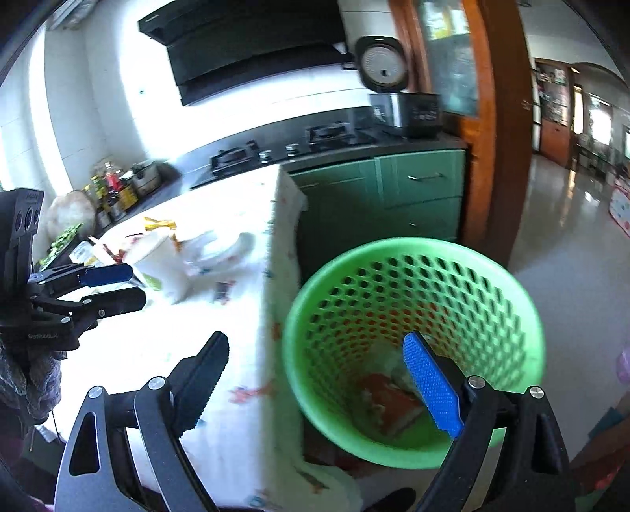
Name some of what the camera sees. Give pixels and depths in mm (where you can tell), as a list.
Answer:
- basket (414, 248): 306 mm
- red wrapper (390, 402)
- tiled floor (571, 236)
- hob (291, 146): 843 mm
- rice cooker (402, 102): 685 mm

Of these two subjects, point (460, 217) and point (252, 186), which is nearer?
point (252, 186)

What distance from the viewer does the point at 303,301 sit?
26.3 centimetres

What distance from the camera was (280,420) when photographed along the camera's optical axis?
0.168 m

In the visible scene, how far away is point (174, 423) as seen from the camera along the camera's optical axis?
0.054m

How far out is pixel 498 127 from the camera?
56.9cm

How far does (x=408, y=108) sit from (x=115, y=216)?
1.375 meters

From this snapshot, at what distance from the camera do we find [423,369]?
8.6 centimetres

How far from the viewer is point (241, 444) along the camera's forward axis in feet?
0.454

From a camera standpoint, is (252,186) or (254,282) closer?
(254,282)

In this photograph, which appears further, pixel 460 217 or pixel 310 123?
pixel 310 123

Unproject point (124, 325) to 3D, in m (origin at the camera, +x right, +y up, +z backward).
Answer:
(-0.275, -0.083, -0.265)

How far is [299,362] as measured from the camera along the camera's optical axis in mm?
210

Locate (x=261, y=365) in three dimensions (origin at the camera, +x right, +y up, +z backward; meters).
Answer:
(-0.045, -0.084, -0.194)

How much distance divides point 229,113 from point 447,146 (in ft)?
3.479

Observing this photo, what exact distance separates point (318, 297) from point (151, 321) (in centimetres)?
22.1

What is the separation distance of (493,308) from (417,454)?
8.48 inches

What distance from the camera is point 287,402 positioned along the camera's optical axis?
0.190 m
